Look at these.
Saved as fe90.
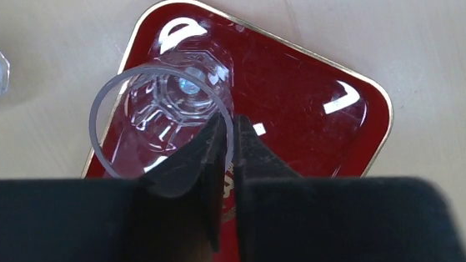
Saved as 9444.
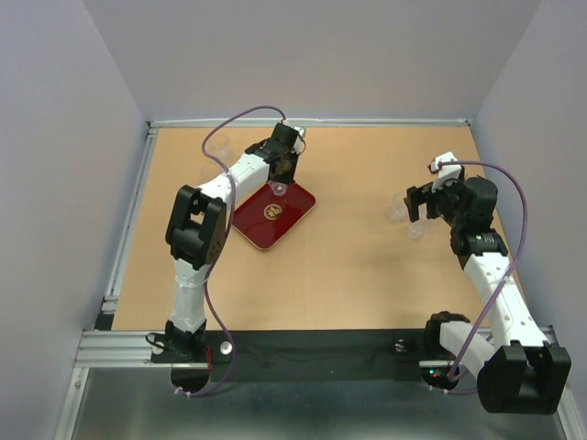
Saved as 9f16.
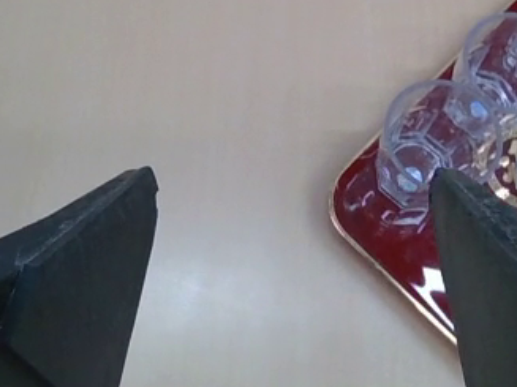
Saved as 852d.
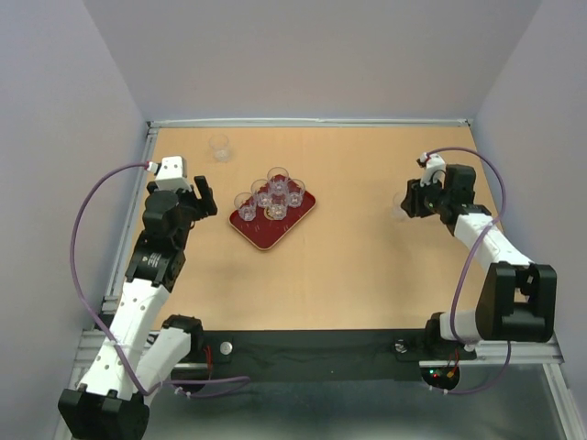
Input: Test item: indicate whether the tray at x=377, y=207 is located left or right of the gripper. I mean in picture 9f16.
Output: Right
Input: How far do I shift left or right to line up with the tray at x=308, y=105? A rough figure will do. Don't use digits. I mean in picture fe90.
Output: Right by five centimetres
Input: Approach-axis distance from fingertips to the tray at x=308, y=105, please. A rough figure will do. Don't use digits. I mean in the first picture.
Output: Four centimetres
